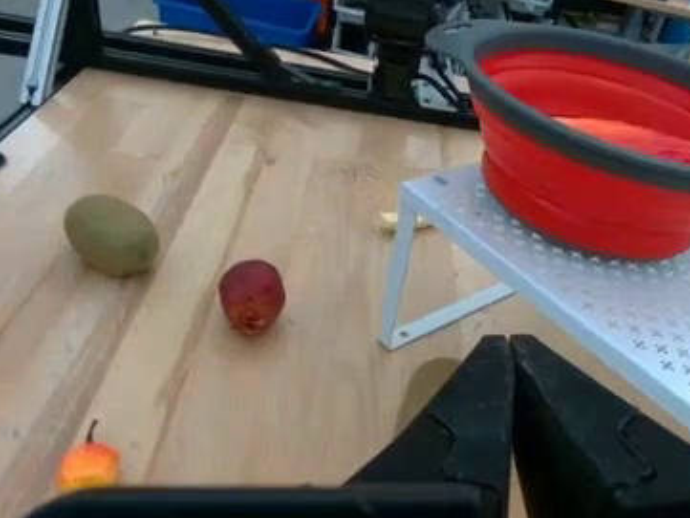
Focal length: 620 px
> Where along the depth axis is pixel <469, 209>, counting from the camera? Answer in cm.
35.9 centimetres
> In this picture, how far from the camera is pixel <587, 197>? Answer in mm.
289 millimetres
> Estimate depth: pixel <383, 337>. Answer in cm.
45.1 centimetres
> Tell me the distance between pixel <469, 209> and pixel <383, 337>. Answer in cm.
13.4 centimetres
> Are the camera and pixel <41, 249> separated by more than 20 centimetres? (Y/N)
Y
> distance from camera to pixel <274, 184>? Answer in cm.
61.2 centimetres
